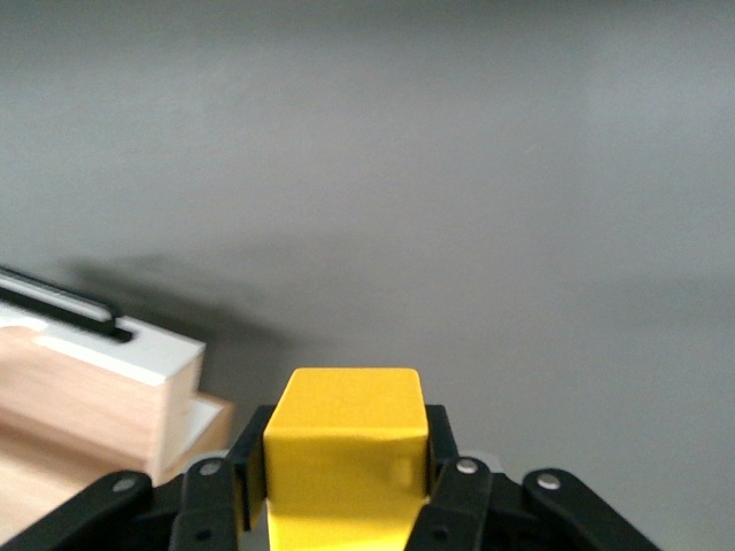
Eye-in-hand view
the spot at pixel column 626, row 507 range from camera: 62 cm
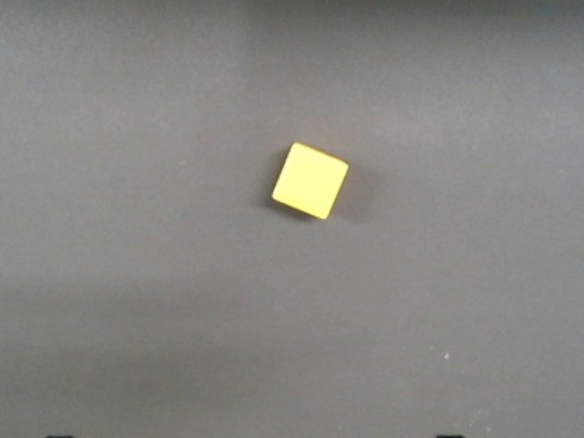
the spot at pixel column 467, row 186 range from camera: 56 cm
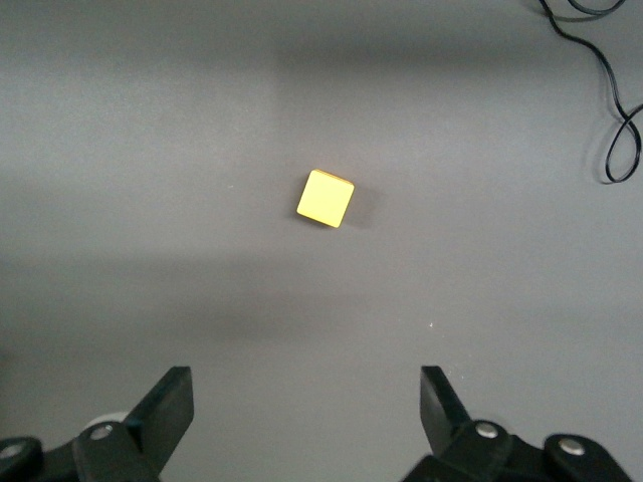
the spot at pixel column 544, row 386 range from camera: 52 cm
